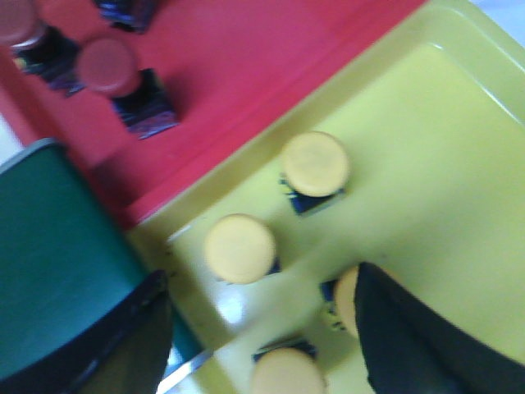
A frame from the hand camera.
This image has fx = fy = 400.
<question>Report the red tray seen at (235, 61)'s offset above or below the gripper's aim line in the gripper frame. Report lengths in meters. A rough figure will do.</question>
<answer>Move the gripper 0.05 m up.</answer>
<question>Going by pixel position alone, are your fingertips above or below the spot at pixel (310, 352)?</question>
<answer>In the picture, the fingertips are above the spot at pixel (310, 352).</answer>
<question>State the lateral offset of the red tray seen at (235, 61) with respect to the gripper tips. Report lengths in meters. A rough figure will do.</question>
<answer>Just about 0.02 m left.</answer>
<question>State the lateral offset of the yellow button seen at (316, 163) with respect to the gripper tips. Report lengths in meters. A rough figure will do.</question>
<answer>Just about 0.03 m right.</answer>
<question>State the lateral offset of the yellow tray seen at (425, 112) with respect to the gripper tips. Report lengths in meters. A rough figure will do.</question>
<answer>Just about 0.12 m right.</answer>
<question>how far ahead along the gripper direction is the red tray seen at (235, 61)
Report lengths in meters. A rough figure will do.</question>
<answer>Looks like 0.25 m.</answer>
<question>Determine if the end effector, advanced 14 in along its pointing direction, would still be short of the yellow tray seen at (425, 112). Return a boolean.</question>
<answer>false</answer>
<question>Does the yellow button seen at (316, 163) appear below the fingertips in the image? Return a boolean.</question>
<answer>False.</answer>
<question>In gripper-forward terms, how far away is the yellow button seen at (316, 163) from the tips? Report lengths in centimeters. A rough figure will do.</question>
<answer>12 cm.</answer>
